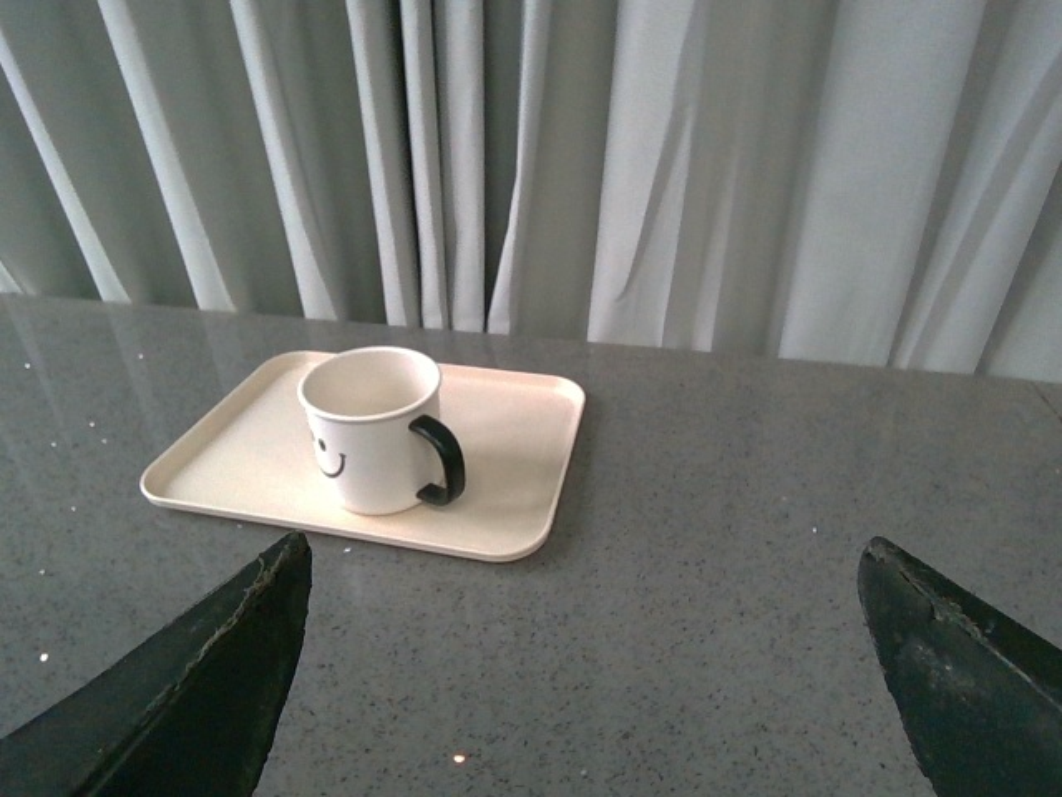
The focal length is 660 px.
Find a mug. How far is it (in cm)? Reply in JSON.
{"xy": [385, 447], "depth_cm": 41.6}
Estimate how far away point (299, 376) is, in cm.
62.5
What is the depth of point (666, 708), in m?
0.338
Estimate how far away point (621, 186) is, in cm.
58.3
